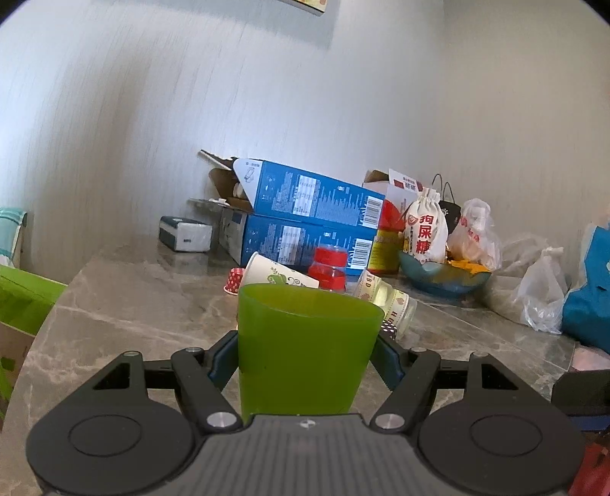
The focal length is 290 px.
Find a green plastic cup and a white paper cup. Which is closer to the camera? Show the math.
Green plastic cup: at (305, 343), depth ≈ 10.4 cm
White paper cup: at (261, 271), depth ≈ 28.9 cm
Depths: 10.4 < 28.9
Closer to the camera: green plastic cup
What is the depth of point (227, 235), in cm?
61.7
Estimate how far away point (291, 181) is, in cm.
50.8
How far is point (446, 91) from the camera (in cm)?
95.5
